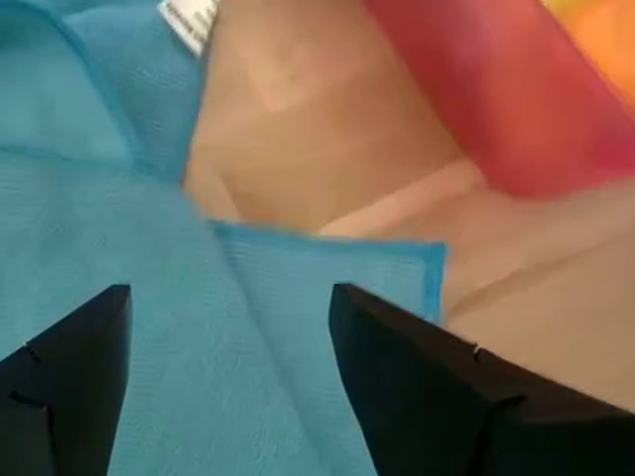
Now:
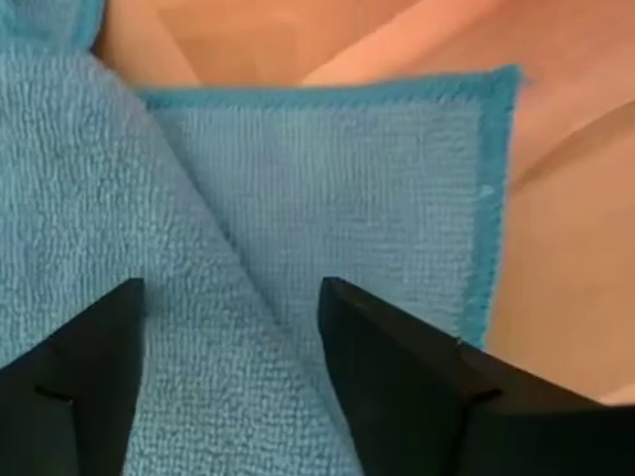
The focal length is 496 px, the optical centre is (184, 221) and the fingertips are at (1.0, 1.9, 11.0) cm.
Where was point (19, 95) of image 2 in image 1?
[133, 207]
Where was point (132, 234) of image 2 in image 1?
[196, 314]
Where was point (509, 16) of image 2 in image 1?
[437, 214]
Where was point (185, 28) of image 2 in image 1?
[237, 185]
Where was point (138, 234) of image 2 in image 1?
[200, 315]
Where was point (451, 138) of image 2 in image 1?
[406, 281]
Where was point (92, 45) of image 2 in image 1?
[180, 183]
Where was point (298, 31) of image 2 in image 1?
[310, 200]
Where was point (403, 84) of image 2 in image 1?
[378, 243]
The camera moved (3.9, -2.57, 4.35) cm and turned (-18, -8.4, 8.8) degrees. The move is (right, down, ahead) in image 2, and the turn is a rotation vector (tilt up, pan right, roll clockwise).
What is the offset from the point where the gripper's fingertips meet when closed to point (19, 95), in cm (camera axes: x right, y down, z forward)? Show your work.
In image 1: (133, 207)
Lens distortion: small
Without the rotation = (133, 207) rotated by (18, 8.4, -8.8) degrees = (191, 48)
Parallax in x = 191 - 19 = 172 px
Pixels from centre = 191 - 184 = 7 px
Depth = (focal length * move right - pixels from centre * move ahead) / parallax = (496 * 3.9 - 7 * 4.35) / 172 = (1934.4 - 30.45) / 172 = 1903.95 / 172 = 11.1 cm
Right of the camera = (x - centre x) * depth / focal length = (19 - 184) * 11.1 / 496 = -3.7 cm
Down from the camera = (y - centre y) * depth / focal length = (95 - 221) * 11.1 / 496 = -2.8 cm
Offset = (right, down, depth) - fingertips = (-3.7, -2.8, 11.1) - (1.0, 1.9, 11.0) = (-4.7, -4.7, 0.1) cm
Between the fingers? no
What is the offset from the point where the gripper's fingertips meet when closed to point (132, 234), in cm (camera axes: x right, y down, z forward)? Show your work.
In image 1: (196, 314)
Lens distortion: small
Without the rotation = (196, 314) rotated by (18, 8.4, -8.8) degrees = (272, 149)
Parallax in x = 272 - 132 = 140 px
Pixels from centre = 272 - 184 = 88 px
Depth = (focal length * move right - pixels from centre * move ahead) / parallax = (496 * 3.9 - 88 * 4.35) / 140 = (1934.4 - 382.8) / 140 = 1551.6 / 140 = 11.1 cm
Right of the camera = (x - centre x) * depth / focal length = (132 - 184) * 11.1 / 496 = -1.2 cm
Down from the camera = (y - centre y) * depth / focal length = (234 - 221) * 11.1 / 496 = 0.3 cm
Offset = (right, down, depth) - fingertips = (-1.2, 0.3, 11.1) - (1.0, 1.9, 11.0) = (-2.2, -1.6, 0.1) cm
Between the fingers? maybe
